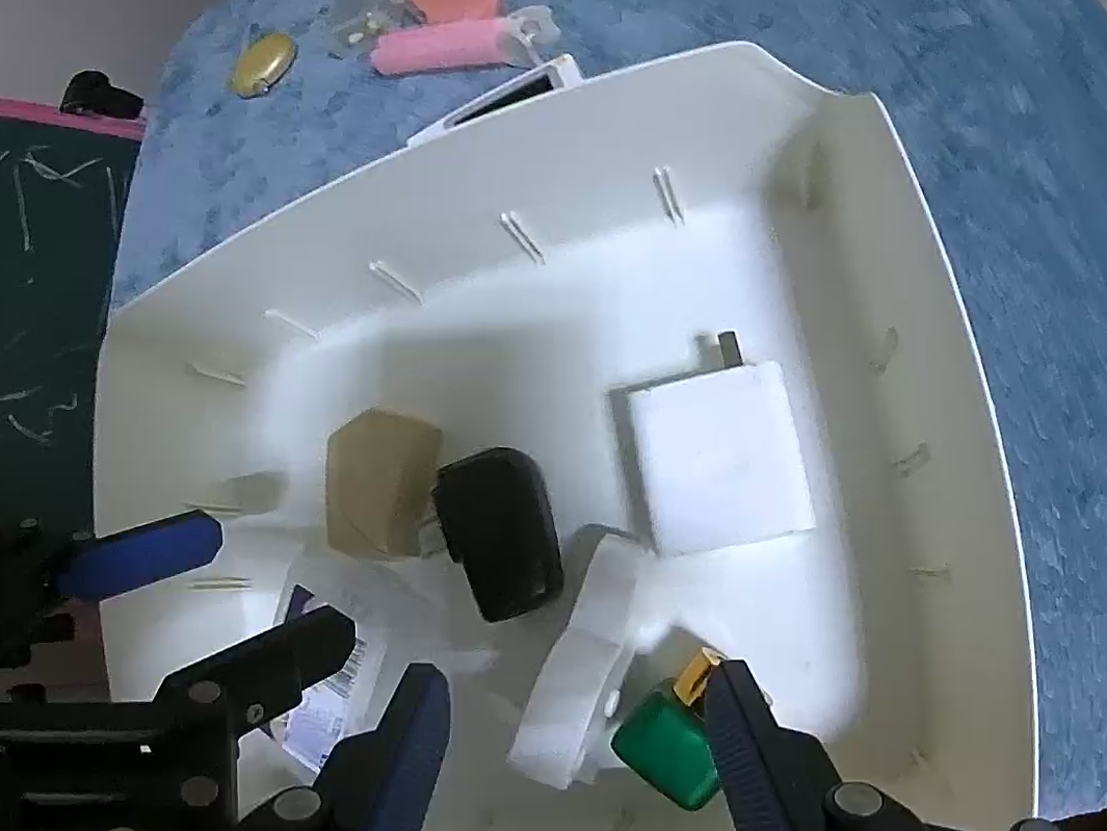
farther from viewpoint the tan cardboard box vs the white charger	the tan cardboard box
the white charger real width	50 millimetres
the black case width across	40 millimetres
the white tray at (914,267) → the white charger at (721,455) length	81 millimetres
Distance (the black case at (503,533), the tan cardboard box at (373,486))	58 millimetres
